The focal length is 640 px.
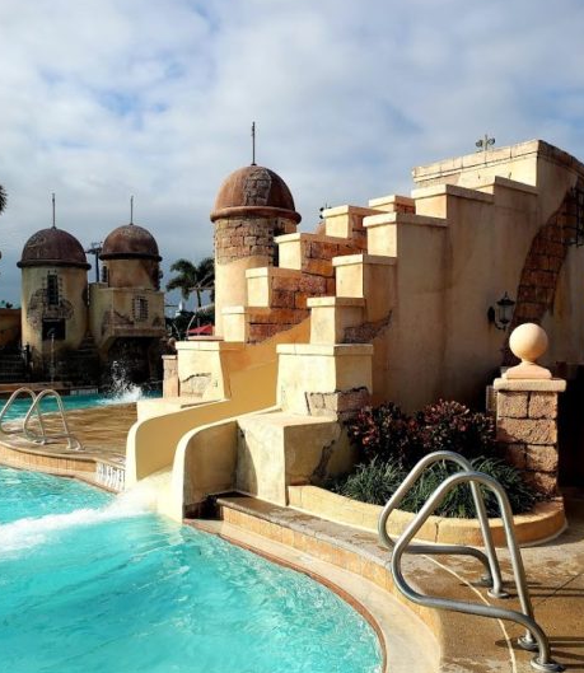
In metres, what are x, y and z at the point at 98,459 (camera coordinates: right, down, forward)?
(-2.73, 1.74, 9.03)

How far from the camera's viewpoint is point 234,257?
11560 millimetres

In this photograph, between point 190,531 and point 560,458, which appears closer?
point 190,531

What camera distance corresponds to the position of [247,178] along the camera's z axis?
11695 mm

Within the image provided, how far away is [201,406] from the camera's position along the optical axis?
807 centimetres

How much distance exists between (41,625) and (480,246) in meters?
6.31

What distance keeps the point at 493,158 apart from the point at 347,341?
3.86 metres

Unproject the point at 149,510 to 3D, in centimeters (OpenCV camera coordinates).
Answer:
(-157, 192, 707)

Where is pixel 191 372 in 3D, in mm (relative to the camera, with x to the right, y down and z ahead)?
(-1397, 494, 8873)

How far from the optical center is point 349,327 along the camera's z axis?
6940 mm

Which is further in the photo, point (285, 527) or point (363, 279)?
point (363, 279)

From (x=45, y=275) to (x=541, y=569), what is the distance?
28.6m

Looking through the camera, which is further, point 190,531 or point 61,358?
point 61,358

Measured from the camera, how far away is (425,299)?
762 centimetres

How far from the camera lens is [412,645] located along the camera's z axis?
3.87 metres

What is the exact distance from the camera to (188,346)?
8929mm

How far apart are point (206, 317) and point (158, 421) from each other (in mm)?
34925

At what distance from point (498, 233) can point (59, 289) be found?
999 inches

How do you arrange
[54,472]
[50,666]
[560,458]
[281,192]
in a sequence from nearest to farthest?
1. [50,666]
2. [560,458]
3. [54,472]
4. [281,192]

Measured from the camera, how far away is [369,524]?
17.9 ft

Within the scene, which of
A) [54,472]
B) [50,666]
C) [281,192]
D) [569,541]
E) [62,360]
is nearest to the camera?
[50,666]

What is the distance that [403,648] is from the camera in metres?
3.83

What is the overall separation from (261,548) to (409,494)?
1.40 meters
